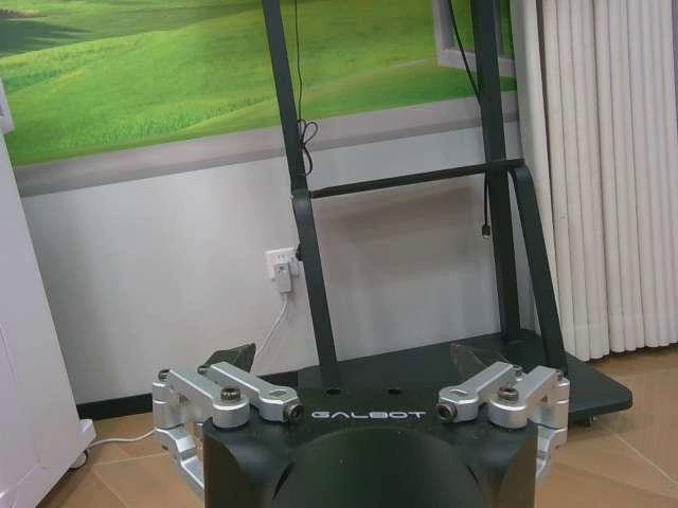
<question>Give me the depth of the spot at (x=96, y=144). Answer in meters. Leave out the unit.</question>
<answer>1.14</answer>
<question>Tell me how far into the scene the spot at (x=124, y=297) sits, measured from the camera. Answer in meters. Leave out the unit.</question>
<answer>1.21</answer>
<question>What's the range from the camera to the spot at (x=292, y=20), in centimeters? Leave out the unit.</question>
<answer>111</answer>
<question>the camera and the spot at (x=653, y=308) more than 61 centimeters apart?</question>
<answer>Yes.</answer>
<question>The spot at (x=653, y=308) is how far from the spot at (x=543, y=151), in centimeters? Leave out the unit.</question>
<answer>53</answer>
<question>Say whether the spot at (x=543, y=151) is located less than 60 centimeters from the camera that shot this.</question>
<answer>No.</answer>
